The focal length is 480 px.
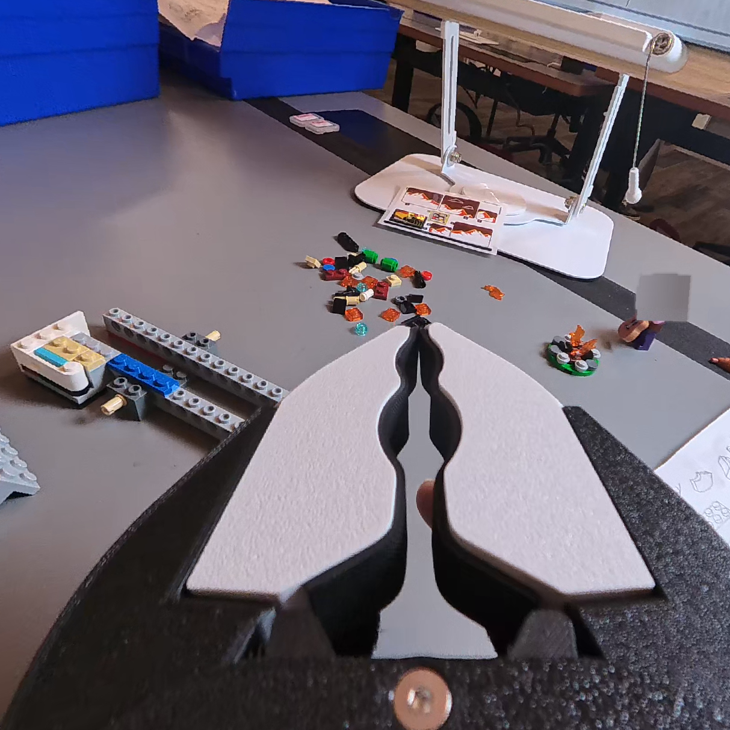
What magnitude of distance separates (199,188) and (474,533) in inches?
15.69

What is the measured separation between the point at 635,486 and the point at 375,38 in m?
0.751

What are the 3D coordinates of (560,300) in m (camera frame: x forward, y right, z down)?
(0.340, 0.145, -0.048)

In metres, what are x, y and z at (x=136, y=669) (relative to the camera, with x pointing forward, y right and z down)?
(0.060, -0.026, 0.035)

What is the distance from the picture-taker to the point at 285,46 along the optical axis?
1.905ft

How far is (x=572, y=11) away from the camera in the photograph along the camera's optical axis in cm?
28.5

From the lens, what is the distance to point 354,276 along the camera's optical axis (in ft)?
1.072

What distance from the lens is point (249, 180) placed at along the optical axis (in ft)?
1.399

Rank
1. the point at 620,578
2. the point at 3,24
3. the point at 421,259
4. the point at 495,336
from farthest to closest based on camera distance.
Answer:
the point at 3,24 > the point at 421,259 > the point at 495,336 > the point at 620,578

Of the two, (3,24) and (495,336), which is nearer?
(495,336)

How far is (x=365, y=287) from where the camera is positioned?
1.036 feet

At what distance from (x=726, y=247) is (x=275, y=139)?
223.6 centimetres

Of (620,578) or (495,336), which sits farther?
(495,336)

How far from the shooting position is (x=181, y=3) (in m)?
0.572

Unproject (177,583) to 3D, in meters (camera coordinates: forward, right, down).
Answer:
(0.068, -0.024, 0.029)

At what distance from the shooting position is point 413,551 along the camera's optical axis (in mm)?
189

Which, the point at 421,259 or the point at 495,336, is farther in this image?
the point at 421,259

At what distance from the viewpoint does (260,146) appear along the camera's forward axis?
48.7 cm

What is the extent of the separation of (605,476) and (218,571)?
0.199ft

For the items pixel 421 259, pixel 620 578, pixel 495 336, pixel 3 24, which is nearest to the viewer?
pixel 620 578

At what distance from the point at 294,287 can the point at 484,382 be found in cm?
23.0

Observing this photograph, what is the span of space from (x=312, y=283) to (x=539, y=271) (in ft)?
0.592

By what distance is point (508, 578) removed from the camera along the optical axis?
6.4 centimetres
